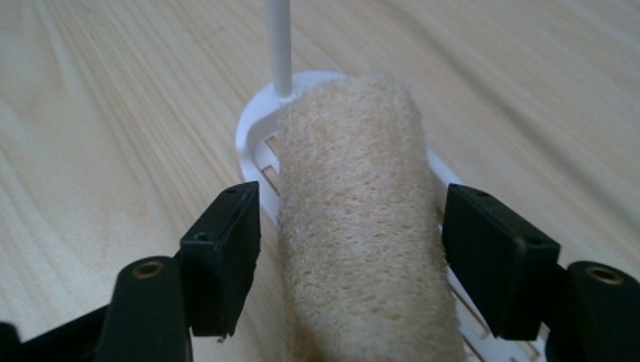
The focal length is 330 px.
The distance from the camera to point column 556, row 144 is 15.3 centimetres.
Point column 212, row 47 is more remote from the camera than point column 91, row 151 by 2.7 centimetres.
Out of point column 592, row 128 and point column 89, row 192, the one further from the camera is point column 592, row 128.
From the viewpoint of this photo, point column 473, row 332 is 11.6 centimetres away.
The camera is separated from point column 207, row 201 by 13.2 centimetres.
Going straight from point column 207, row 201 to point column 89, row 192 covers 4.7 centimetres.
The actual distance between point column 91, row 151 and point column 592, row 128 is close to 23.0 centimetres.
